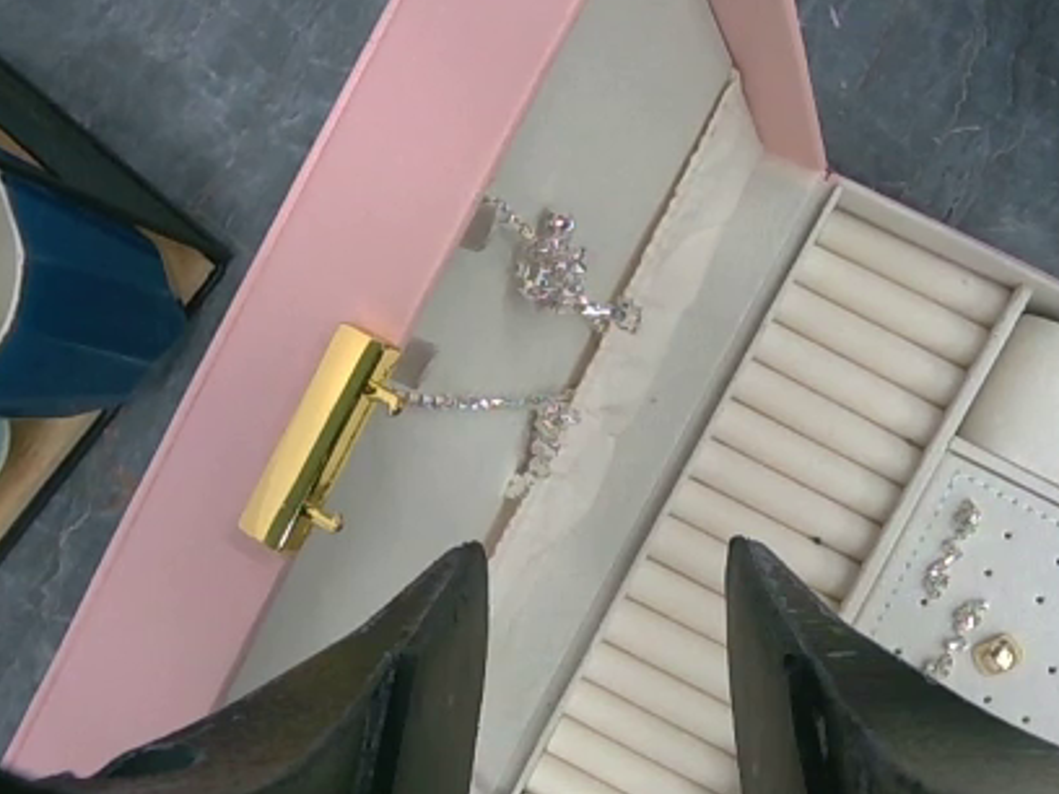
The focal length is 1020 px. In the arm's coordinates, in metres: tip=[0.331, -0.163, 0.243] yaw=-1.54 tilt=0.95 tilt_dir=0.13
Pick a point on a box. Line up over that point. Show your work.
Box: at (533, 84)
Spot straight below the gripper: (678, 536)
Gap right in the picture ~ -0.007 m
Gap up in the picture ~ 0.066 m
Picture right, in the arm's axes = (cos(yaw), sin(yaw)) = (cos(-1.54), sin(-1.54)) = (0.031, -1.000)
Picture up, in the arm's axes = (-sin(yaw), cos(yaw)) = (1.000, 0.031)
Move = gap right * picture right + gap up * picture up = -0.007 * (0.031, -1.000) + 0.066 * (1.000, 0.031) = (0.066, 0.009) m
Goal = tip + move = (0.331, -0.163) + (0.066, 0.009) = (0.397, -0.154) m
Length of the move = sqrt(0.066**2 + 0.009**2) = 0.067 m
Lined up before moving (within 0.02 m)? 0.067 >= 0.02, so no
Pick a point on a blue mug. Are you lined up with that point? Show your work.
Blue mug: at (24, 286)
Spot straight below the gripper: (678, 536)
Gap right in the picture ~ -0.172 m
Gap up in the picture ~ 0.068 m
Picture right, in the arm's axes = (cos(yaw), sin(yaw)) = (cos(-1.54), sin(-1.54)) = (0.031, -1.000)
Picture up, in the arm's axes = (-sin(yaw), cos(yaw)) = (1.000, 0.031)
Move = gap right * picture right + gap up * picture up = -0.172 * (0.031, -1.000) + 0.068 * (1.000, 0.031) = (0.063, 0.174) m
Goal = tip + move = (0.331, -0.163) + (0.063, 0.174) = (0.394, 0.011) m
Length of the move = sqrt(0.063**2 + 0.174**2) = 0.185 m
Lined up (within 0.02 m)? 0.185 >= 0.02, so no
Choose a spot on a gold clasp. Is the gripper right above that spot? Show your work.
Gold clasp: at (349, 385)
Spot straight below the gripper: (678, 536)
Gap right in the picture ~ -0.031 m
Gap up in the picture ~ 0.025 m
Picture right, in the arm's axes = (cos(yaw), sin(yaw)) = (cos(-1.54), sin(-1.54)) = (0.031, -1.000)
Picture up, in the arm's axes = (-sin(yaw), cos(yaw)) = (1.000, 0.031)
Move = gap right * picture right + gap up * picture up = -0.031 * (0.031, -1.000) + 0.025 * (1.000, 0.031) = (0.024, 0.032) m
Goal = tip + move = (0.331, -0.163) + (0.024, 0.032) = (0.355, -0.131) m
Length of the move = sqrt(0.024**2 + 0.032**2) = 0.040 m
Lined up (within 0.02 m)? 0.040 >= 0.02, so no
